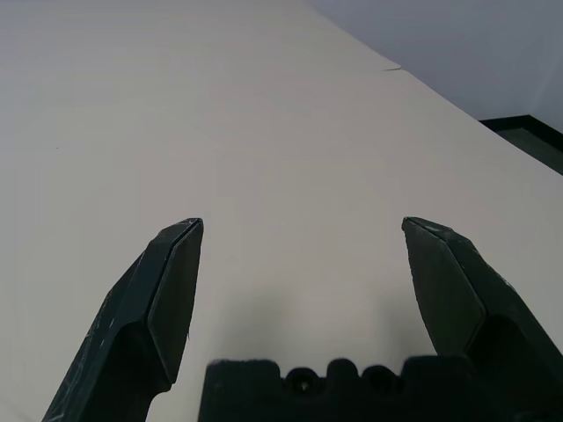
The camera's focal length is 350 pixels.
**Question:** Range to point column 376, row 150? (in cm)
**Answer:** 31.0 cm, roughly.

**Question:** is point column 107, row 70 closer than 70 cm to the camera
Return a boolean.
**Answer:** True

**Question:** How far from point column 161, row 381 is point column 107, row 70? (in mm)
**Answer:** The distance is about 489 mm.

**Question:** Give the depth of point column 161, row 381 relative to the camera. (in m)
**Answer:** Around 0.086 m.

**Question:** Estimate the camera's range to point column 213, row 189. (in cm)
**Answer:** It's roughly 26.3 cm from the lens.

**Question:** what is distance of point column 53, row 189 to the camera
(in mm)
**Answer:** Maybe 261 mm.

